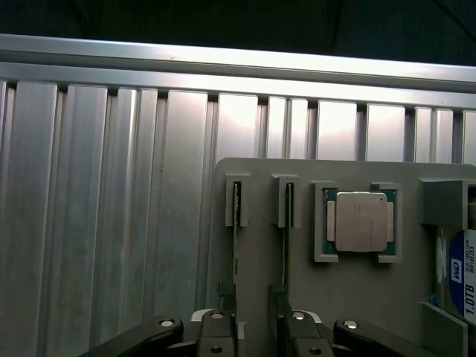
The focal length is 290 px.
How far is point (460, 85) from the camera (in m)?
0.238
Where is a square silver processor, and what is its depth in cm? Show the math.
Location: (361, 211)
Edge pixels: (361, 192), (361, 251)
Apparent size = 251 − 192 = 59 px
True size ≈ 4.3 cm
Distance from the camera = focal length × true size ÷ apparent size = 290 × 4.3 ÷ 59 = 21.1 cm
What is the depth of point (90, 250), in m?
0.226
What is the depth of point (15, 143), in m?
0.228
